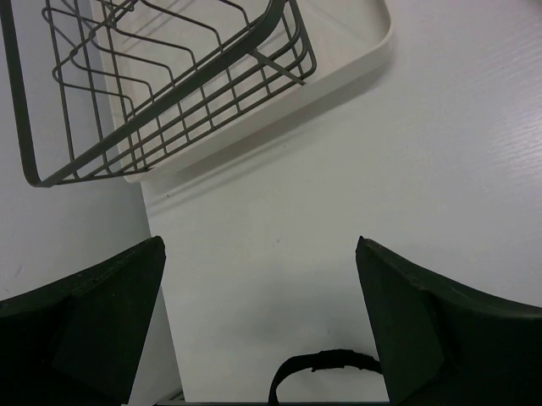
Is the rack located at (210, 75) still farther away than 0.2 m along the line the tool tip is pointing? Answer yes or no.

no

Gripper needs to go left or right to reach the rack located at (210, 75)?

left

